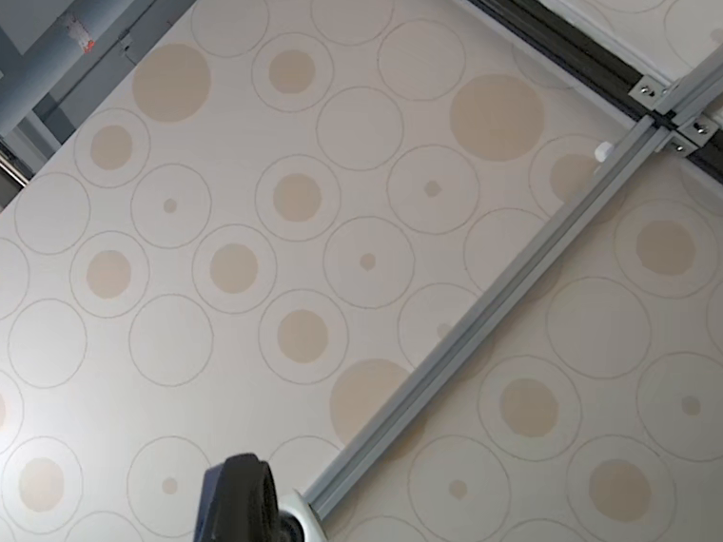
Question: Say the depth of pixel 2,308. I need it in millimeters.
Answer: around 724 mm

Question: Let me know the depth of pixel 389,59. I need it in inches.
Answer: around 33.3 in

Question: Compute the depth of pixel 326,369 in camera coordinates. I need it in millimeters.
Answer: around 753 mm

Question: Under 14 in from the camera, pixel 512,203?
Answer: no

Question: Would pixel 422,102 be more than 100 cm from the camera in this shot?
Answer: no

